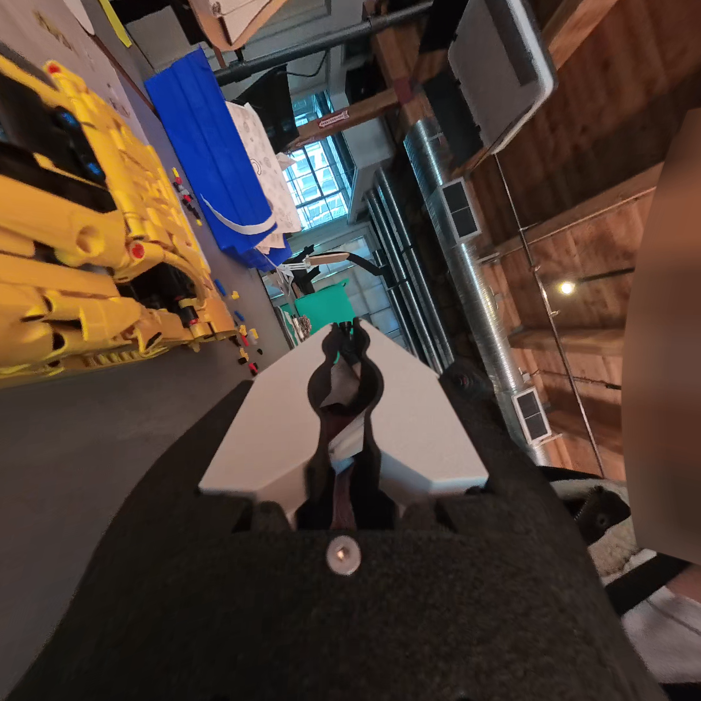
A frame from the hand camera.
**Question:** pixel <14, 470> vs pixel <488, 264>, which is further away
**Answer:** Pixel <488, 264> is the farther one.

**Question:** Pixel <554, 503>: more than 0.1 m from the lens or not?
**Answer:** no

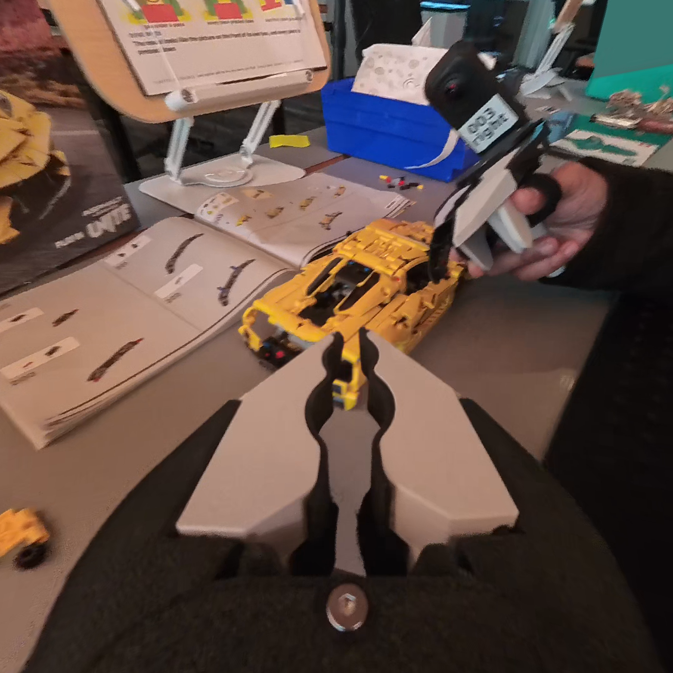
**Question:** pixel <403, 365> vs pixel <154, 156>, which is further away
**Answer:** Pixel <154, 156> is the farther one.

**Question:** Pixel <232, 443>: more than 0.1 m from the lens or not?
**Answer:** no

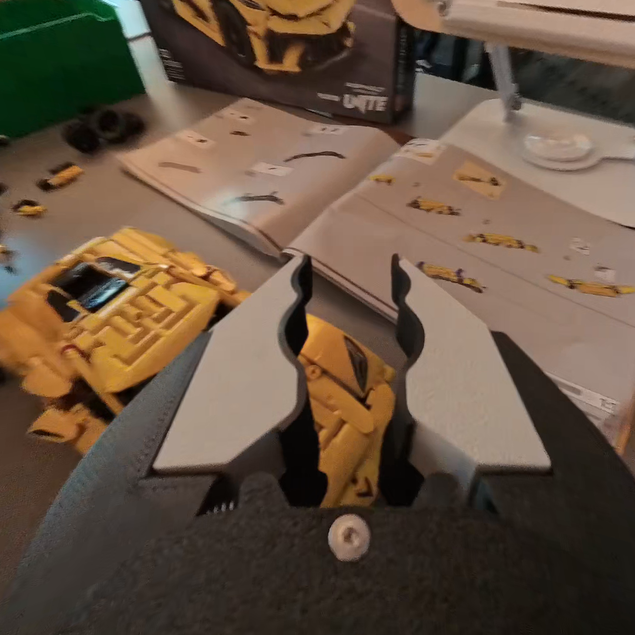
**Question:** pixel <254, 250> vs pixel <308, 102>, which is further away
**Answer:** Pixel <308, 102> is the farther one.

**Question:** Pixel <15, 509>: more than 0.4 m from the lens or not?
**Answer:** no

